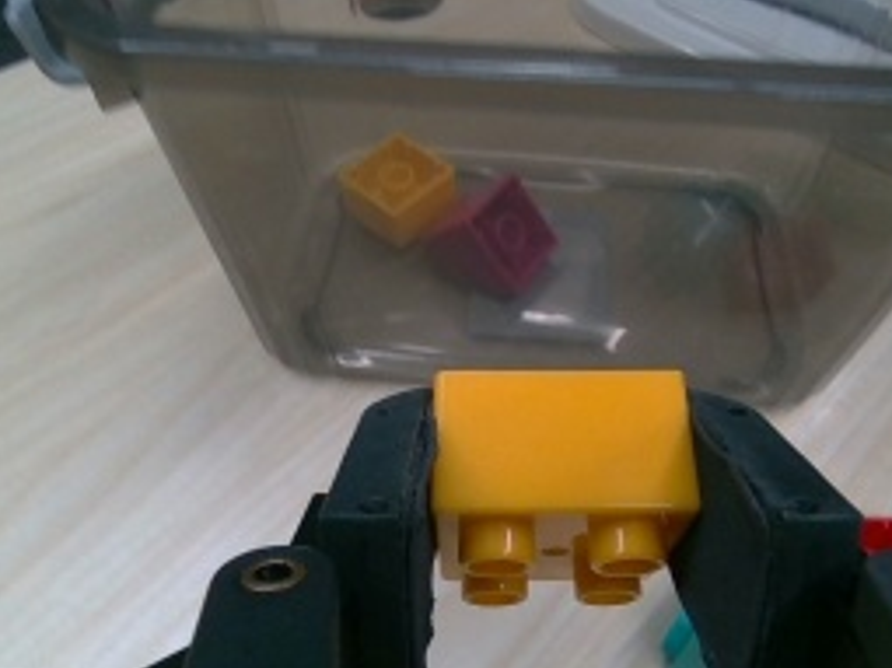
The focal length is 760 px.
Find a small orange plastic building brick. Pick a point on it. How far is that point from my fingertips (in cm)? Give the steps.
Where the fingertips would meet: pixel (554, 466), depth ≈ 11.4 cm
Small orange plastic building brick: pixel (400, 190), depth ≈ 18.3 cm
Forward = object depth - fingertip depth = 18.3 - 11.4 = 6.9 cm
Right of the fingertips ≈ -3.1 cm
Down from the fingertips ≈ -6.2 cm
Straight-line distance = sqrt(forward^2 + right^2 + down^2) = sqrt(6.9^2 + (-3.1)^2 + (-6.2)^2) = 9.8 cm
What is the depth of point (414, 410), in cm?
9.6
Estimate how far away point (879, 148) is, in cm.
16.1
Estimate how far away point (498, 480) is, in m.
0.091
